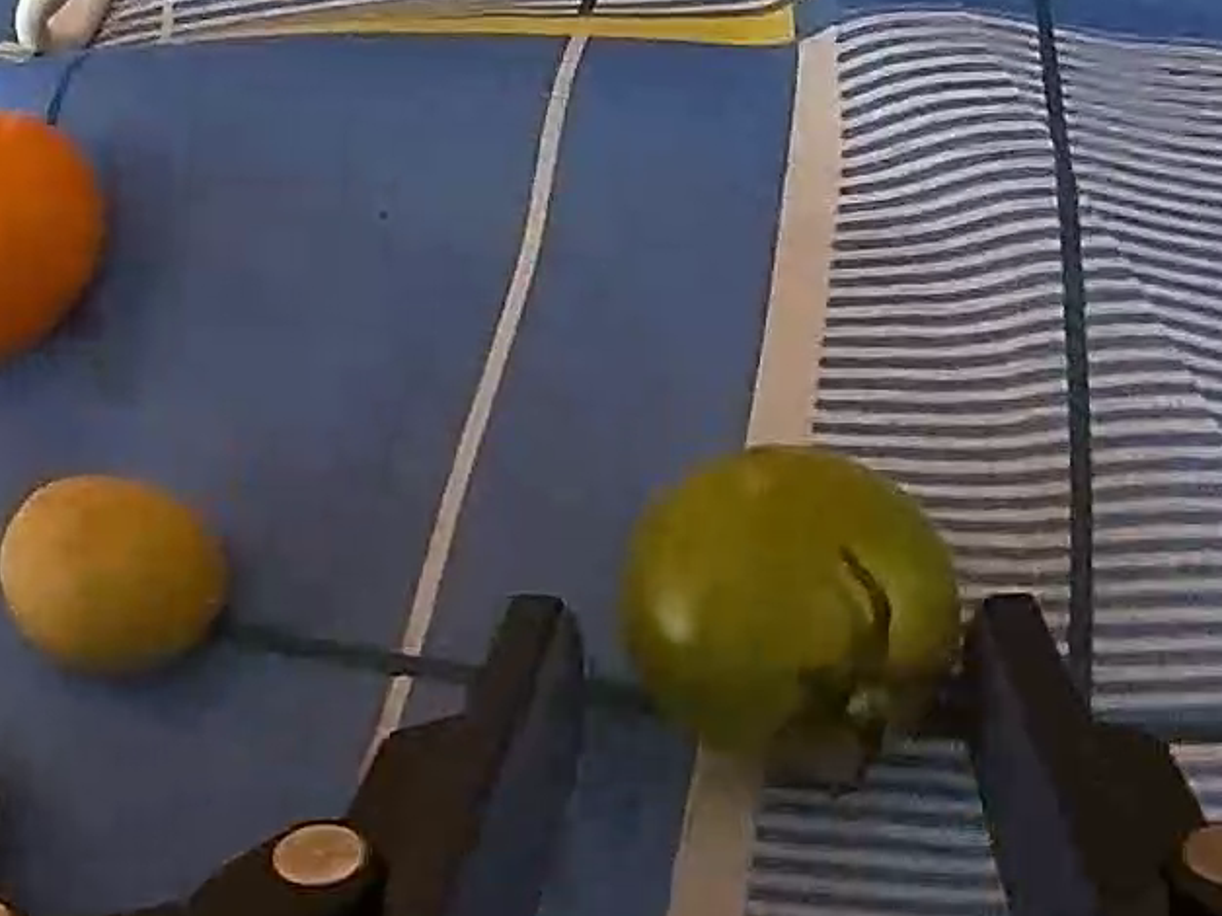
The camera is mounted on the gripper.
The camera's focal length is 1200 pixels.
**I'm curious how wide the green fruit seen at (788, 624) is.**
Roughly 3.3 centimetres.

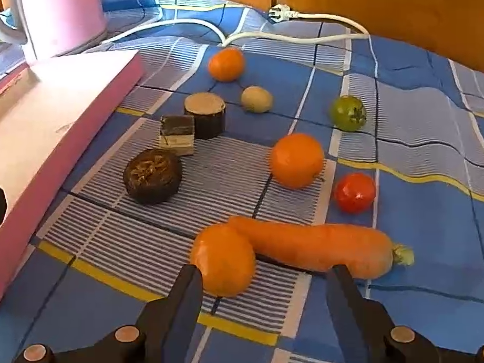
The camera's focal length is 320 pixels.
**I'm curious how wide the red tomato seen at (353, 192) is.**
Roughly 2.9 centimetres.

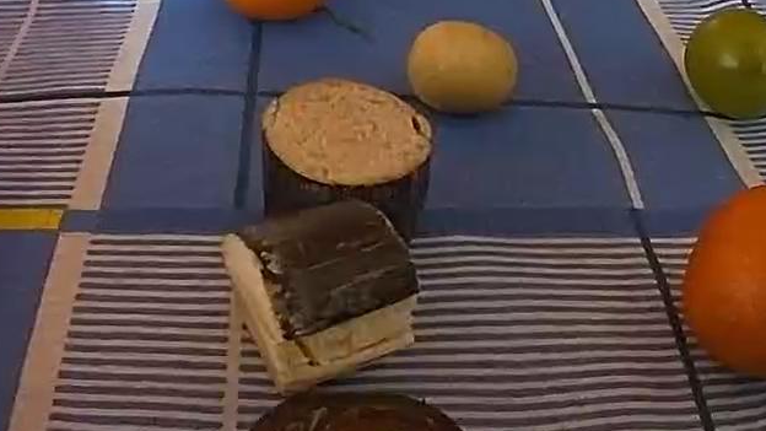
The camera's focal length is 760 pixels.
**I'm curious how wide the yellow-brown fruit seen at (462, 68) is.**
Roughly 3.0 centimetres.

